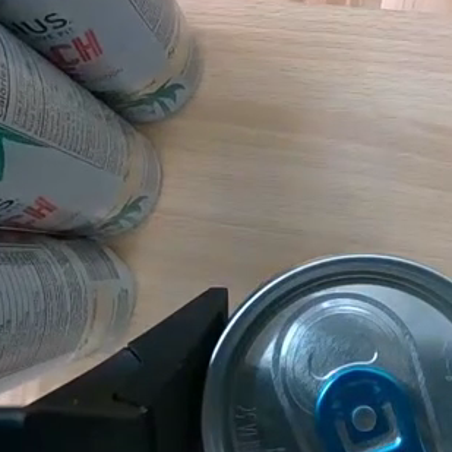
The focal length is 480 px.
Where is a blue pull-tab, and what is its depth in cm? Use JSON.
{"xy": [364, 378], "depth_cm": 6.8}
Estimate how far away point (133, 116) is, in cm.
21.9
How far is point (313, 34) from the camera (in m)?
0.231
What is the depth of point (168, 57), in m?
0.187
